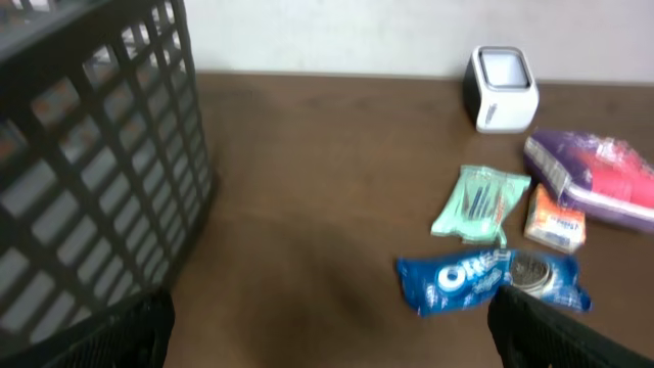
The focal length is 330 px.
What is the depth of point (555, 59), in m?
0.601
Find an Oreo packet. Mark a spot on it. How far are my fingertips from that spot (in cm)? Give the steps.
Where the fingertips would meet: at (325, 302), depth ≈ 9.5 cm
Oreo packet: at (451, 282), depth ≈ 32.7 cm
Ahead = object depth − fingertip depth = 32.7 − 9.5 = 23.2 cm
Right of the fingertips ≈ 12.2 cm
Down from the fingertips ≈ 6.3 cm
Distance = √(ahead² + right² + down²) = √(23.2² + 12.2² + 6.3²) = 27.0 cm
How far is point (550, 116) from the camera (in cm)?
55.4
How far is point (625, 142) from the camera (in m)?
0.510
